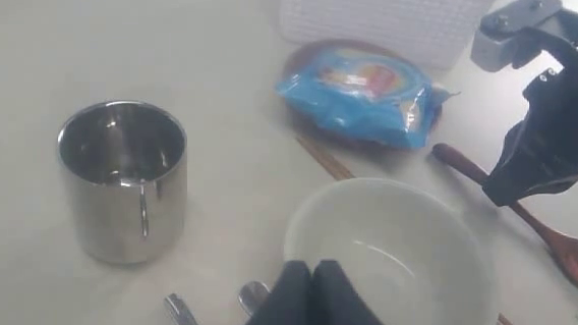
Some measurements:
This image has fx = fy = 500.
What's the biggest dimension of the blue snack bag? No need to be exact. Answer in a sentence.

Judging from the image, the blue snack bag is about 132mm long.

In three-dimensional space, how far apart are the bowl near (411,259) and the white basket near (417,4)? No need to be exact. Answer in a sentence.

The distance separating the bowl near (411,259) and the white basket near (417,4) is roughly 275mm.

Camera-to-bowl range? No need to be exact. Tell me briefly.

The bowl appears at a camera distance of 363mm.

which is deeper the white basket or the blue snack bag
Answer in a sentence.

Between the white basket and the blue snack bag, the more distant from the lens is the white basket.

